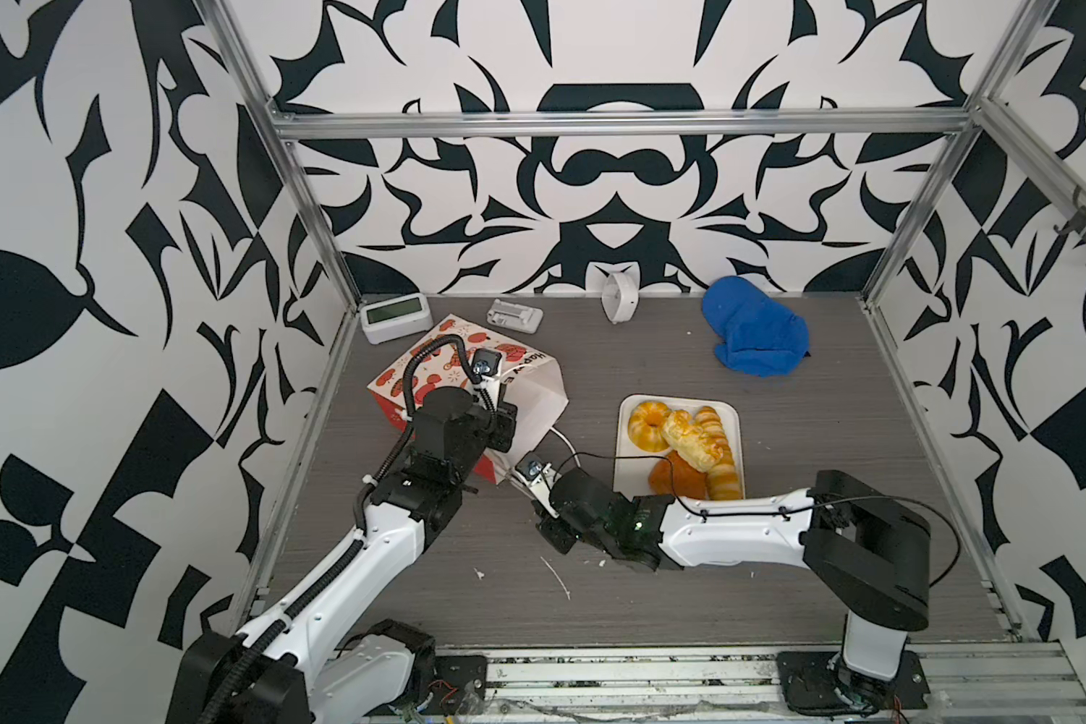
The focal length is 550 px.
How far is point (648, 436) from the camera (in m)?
0.961
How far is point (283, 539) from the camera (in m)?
0.902
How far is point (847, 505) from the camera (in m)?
0.489
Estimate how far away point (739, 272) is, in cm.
123.6
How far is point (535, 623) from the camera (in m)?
0.811
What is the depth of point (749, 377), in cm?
109.4
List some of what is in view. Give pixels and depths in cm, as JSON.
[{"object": "white digital clock", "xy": [383, 320], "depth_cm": 112.7}, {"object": "blue cap", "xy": [760, 335], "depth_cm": 114.0}, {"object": "aluminium frame base rail", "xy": [488, 686], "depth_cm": 75.6}]
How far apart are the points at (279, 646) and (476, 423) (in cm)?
33.0
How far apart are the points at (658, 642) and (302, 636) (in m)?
0.520
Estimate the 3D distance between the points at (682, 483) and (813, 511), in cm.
42.2
